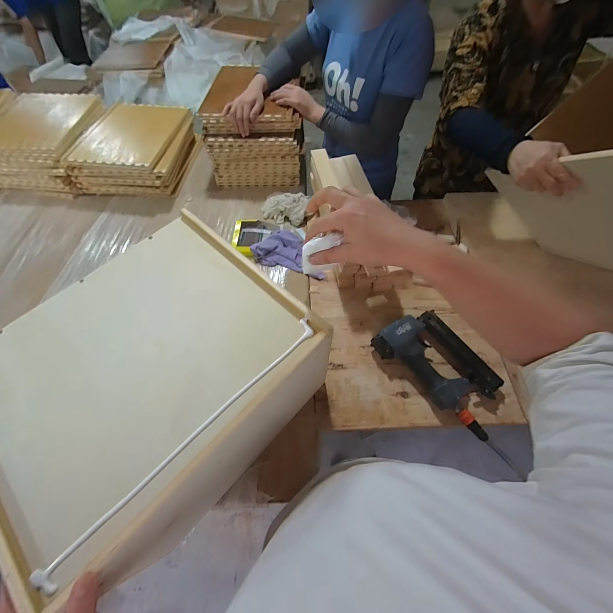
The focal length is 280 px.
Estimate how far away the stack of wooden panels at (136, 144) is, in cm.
93.2
